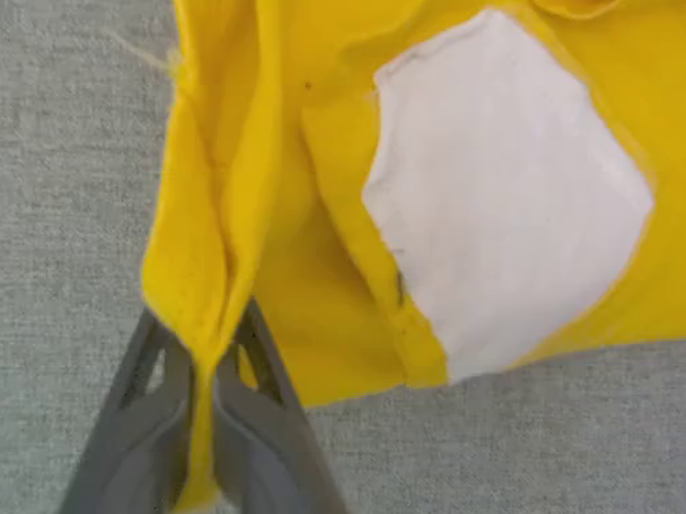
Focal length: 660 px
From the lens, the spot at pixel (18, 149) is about 4.9 in away.
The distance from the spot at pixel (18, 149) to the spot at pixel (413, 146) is 3.1 in.
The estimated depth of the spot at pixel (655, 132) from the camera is 6.1 in.
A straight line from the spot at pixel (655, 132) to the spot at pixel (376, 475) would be 3.8 in long.
